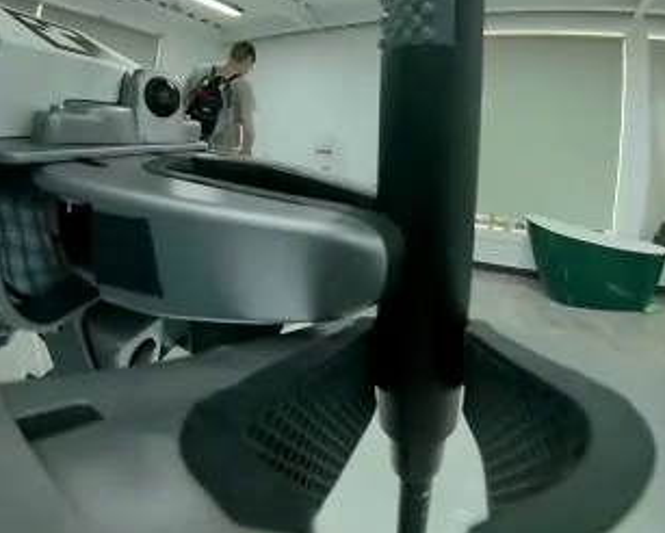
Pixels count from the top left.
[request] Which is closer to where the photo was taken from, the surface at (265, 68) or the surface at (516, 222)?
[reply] The surface at (516, 222)
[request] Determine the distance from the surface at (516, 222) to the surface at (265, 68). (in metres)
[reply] Around 4.15 metres
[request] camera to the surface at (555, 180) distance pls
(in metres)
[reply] Around 2.68 metres
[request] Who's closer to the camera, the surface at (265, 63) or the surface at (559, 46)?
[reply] The surface at (559, 46)
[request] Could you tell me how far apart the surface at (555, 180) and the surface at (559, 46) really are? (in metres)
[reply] Around 1.45 metres
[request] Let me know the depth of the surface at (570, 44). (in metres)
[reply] Around 2.15 metres
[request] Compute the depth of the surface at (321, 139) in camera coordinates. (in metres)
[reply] Around 4.04 metres
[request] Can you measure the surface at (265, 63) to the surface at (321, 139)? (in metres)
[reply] Around 1.69 metres
